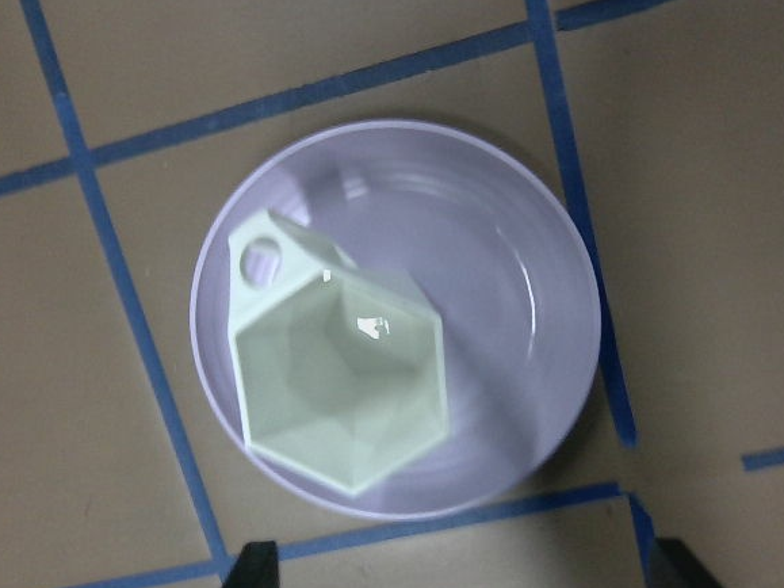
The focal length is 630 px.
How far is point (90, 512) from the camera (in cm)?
36.6
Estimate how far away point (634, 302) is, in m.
0.316
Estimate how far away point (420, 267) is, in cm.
31.7
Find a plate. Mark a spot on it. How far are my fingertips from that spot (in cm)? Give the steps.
Where the fingertips would meet: at (466, 549), depth ≈ 16.0 cm
Plate: at (421, 199), depth ≈ 30.9 cm
Forward = object depth - fingertip depth = 30.9 - 16.0 = 14.9 cm
Right of the fingertips ≈ -1.1 cm
Down from the fingertips ≈ -11.8 cm
Total distance = √(forward² + right² + down²) = √(14.9² + (-1.1)² + (-11.8)²) = 19.0 cm
